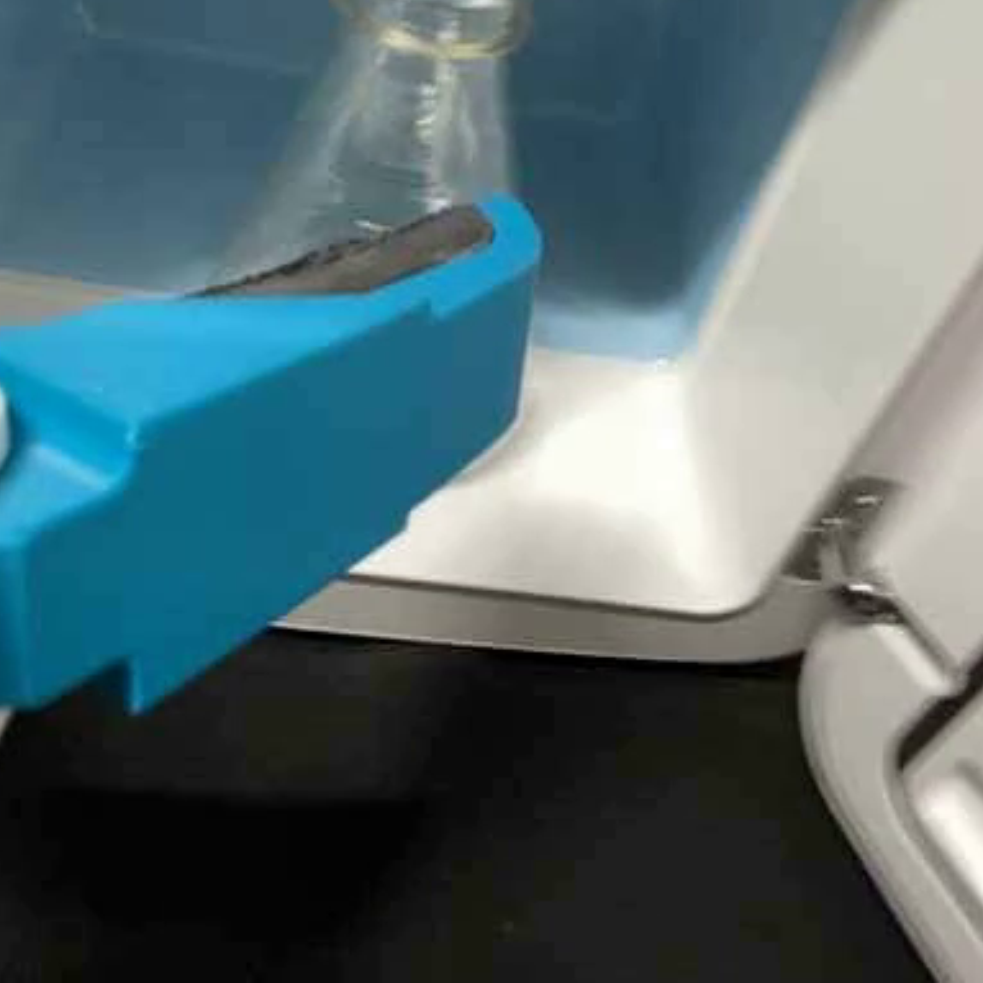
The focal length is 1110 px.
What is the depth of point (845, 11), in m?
0.245
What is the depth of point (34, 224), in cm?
31.2
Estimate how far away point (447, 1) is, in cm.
19.4
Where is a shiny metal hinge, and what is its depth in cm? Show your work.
Pixel: (830, 558)
Edges: (840, 486), (843, 612)
Size in the image = √((843 - 840)² + (612 - 486)²) = 126 px
True size ≈ 2.6 cm
Depth = focal length · true size / size in the image = 1110 · 2.6 / 126 = 22.9 cm
